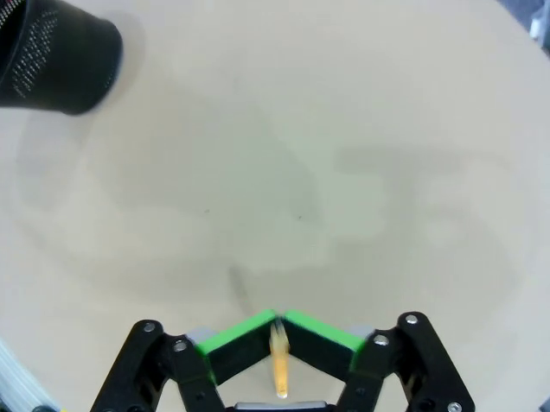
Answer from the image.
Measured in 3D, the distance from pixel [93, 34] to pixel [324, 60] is 15.2 cm.
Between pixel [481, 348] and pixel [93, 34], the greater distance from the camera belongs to pixel [481, 348].
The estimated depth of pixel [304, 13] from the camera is 17.5 cm.
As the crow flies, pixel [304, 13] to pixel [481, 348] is 27.5 cm.
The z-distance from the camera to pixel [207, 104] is 19.2 cm.
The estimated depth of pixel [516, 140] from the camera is 16.7 cm.
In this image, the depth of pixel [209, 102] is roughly 19.1 cm.
